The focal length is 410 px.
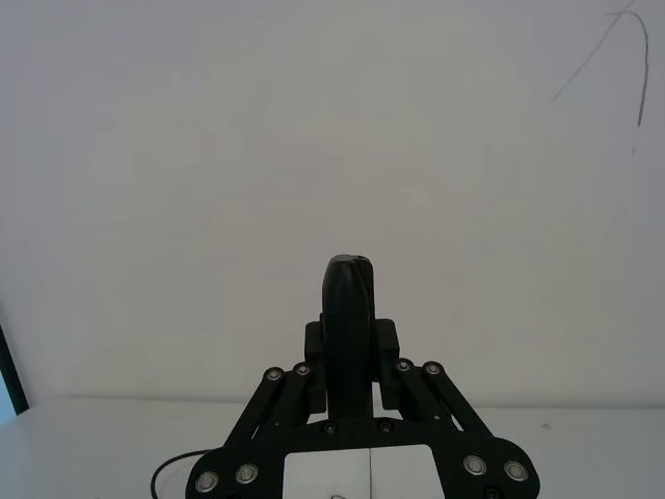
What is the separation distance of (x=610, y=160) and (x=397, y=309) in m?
0.307

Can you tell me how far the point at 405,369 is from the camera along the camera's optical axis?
0.148 m

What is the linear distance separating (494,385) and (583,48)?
42.5 centimetres

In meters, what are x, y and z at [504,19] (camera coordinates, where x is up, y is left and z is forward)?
(0.253, -0.186, 0.443)

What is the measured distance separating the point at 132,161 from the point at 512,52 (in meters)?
0.487

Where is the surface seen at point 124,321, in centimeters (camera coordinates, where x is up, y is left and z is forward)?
(-10.9, 31.8, 61.4)

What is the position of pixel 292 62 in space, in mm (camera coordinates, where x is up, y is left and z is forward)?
(221, 50, 480)

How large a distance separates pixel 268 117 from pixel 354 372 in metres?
0.414

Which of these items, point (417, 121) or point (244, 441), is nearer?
point (244, 441)

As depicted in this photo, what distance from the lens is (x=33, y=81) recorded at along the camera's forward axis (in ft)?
1.726

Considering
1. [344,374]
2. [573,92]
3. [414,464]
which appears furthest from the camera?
[573,92]

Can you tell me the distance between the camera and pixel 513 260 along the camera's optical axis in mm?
507

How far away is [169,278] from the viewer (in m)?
0.582

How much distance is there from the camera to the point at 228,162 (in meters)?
0.524

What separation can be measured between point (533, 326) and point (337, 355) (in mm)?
455

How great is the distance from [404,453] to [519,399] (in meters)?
0.531

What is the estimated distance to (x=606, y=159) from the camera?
1.527 ft

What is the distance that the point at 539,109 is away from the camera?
18.19 inches

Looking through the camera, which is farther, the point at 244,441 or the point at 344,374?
the point at 344,374

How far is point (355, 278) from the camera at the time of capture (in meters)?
0.154

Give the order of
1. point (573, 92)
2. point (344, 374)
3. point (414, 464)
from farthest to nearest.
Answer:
1. point (573, 92)
2. point (344, 374)
3. point (414, 464)

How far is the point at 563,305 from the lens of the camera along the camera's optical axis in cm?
51.4

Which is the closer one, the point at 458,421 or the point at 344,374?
the point at 458,421
